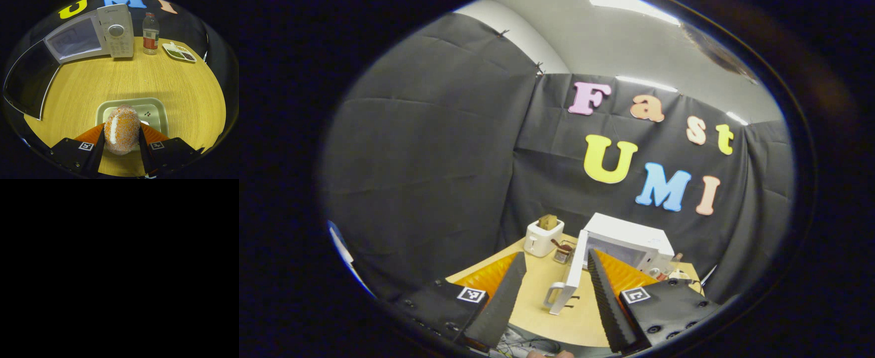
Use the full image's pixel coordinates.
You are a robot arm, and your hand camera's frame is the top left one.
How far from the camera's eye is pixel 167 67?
223 millimetres

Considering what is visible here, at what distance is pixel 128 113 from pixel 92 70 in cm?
21.8

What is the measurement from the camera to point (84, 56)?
0.969 feet

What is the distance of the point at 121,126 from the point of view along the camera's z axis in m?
0.10

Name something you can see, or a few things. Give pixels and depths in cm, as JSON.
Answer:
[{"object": "white microwave", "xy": [101, 35], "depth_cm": 20.6}]

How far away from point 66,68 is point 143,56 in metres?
0.35

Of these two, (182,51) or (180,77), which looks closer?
(180,77)

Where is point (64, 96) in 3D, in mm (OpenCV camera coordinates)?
(-187, 27, 223)

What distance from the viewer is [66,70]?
31.1 cm

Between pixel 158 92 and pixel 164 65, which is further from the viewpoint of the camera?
pixel 164 65

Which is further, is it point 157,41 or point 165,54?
point 165,54

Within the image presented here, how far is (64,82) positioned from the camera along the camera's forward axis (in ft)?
0.86

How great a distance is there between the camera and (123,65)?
25.6 centimetres

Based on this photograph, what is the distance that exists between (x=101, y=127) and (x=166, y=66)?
272mm

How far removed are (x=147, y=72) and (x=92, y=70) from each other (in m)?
0.18

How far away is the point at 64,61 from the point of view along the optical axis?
1.057 ft

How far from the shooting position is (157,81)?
202mm

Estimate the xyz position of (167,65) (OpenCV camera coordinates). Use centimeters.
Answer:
(16.7, -9.9, 23.1)
